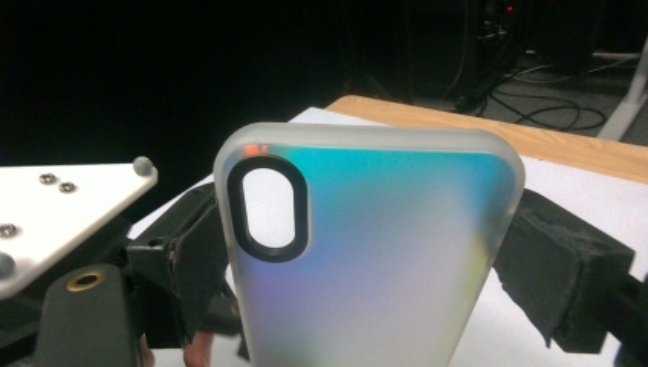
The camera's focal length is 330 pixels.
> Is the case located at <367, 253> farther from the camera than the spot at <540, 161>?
No.
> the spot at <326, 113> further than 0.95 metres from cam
No.
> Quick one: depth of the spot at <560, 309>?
0.068 metres.
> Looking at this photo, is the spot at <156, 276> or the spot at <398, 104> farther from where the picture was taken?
The spot at <398, 104>.
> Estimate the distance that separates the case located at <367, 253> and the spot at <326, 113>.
0.538 metres.
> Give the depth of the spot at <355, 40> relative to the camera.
1.459 metres.
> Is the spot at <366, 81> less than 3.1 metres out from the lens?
Yes.
